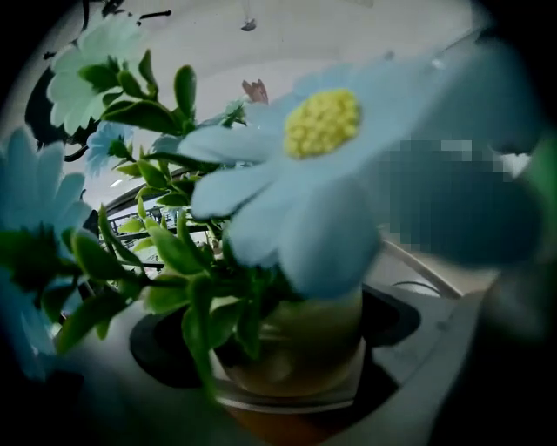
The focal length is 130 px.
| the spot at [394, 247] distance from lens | 0.200 m |
